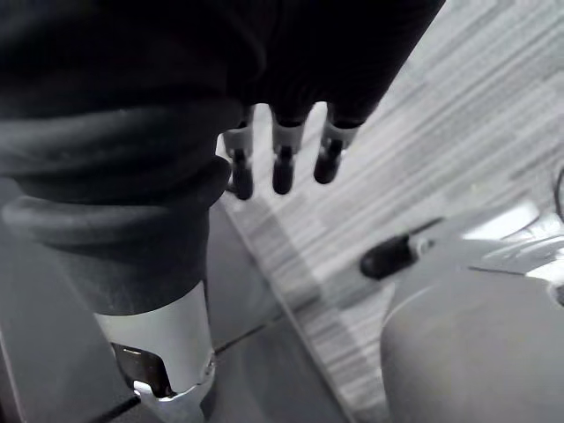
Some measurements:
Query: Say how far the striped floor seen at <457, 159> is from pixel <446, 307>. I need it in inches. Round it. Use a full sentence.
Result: The actual distance between the striped floor seen at <457, 159> and pixel <446, 307> is close to 19 inches.
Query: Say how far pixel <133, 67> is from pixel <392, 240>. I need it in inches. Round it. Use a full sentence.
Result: The actual distance between pixel <133, 67> and pixel <392, 240> is close to 23 inches.
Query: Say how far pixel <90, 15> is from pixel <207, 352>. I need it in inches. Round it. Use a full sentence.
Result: The actual distance between pixel <90, 15> and pixel <207, 352> is close to 4 inches.
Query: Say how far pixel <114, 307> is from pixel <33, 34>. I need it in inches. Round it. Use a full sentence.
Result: The actual distance between pixel <114, 307> and pixel <33, 34> is close to 2 inches.
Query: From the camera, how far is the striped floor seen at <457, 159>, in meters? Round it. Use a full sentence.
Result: From the lens, the striped floor seen at <457, 159> is about 0.52 meters away.
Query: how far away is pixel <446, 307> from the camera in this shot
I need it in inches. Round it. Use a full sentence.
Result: Seen from the camera, pixel <446, 307> lies at a depth of 6 inches.
